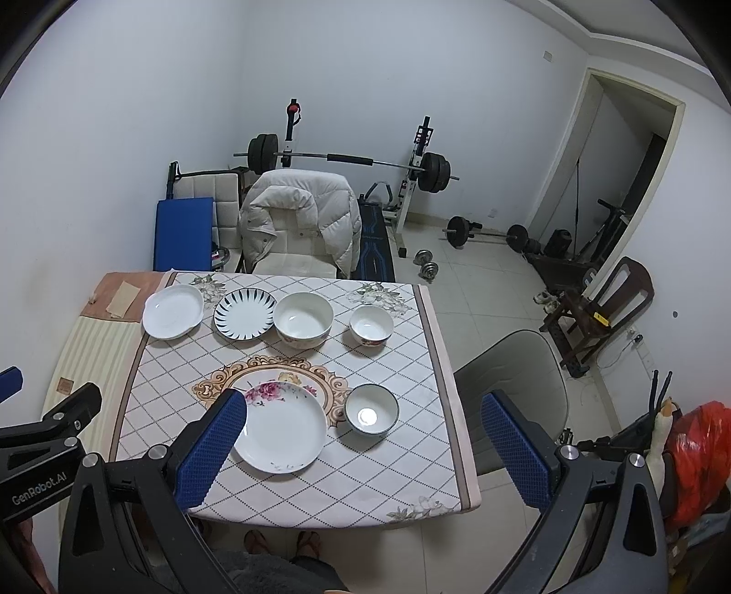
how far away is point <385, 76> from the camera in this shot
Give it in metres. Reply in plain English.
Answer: The distance between the lens and point <385, 76> is 1.57 m.
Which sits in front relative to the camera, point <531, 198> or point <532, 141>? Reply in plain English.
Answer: Weighing point <531, 198> against point <532, 141> for camera distance, the nearer is point <532, 141>.
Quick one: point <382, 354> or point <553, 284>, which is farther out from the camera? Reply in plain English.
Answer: Out of point <553, 284> and point <382, 354>, the one further from the camera is point <553, 284>.
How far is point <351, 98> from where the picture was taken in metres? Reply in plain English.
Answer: The z-distance from the camera to point <351, 98> is 1.70 m.
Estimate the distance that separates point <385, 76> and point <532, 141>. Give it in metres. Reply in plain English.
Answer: The 3D distance between point <385, 76> and point <532, 141> comes to 1.47 m.
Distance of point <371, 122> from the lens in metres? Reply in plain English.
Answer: Point <371, 122> appears at a camera distance of 1.87 m.
